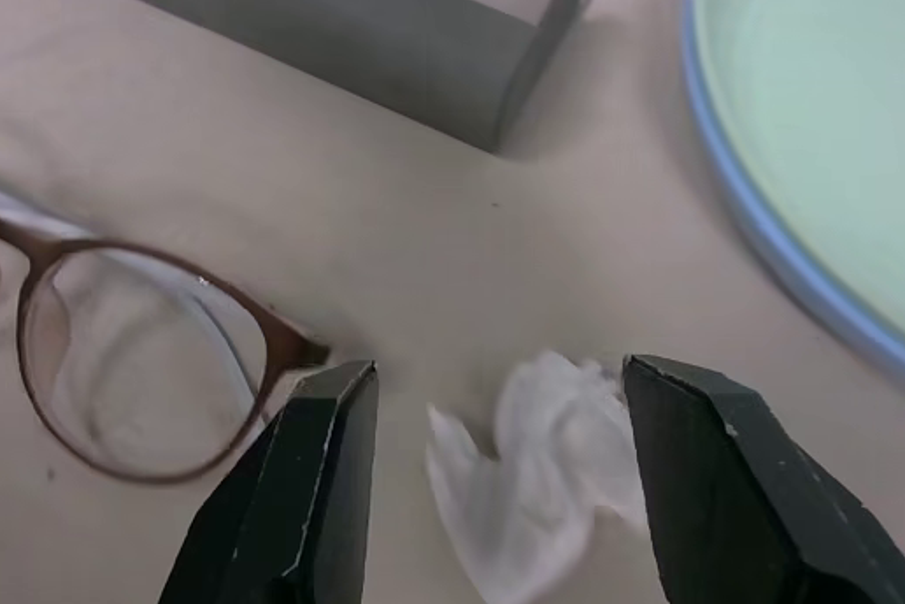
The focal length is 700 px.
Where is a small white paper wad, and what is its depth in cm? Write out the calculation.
Pixel: (541, 476)
Edge pixels: (501, 393), (580, 560)
Apparent span = sqrt((580 - 501)**2 + (560 - 393)**2) = 185 px
Physical span ~ 3.8 cm
Depth = focal length * physical span / apparent span = 700 * 3.8 / 185 = 14.4 cm
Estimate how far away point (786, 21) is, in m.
0.191
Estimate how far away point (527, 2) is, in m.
0.197
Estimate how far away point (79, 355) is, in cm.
15.4
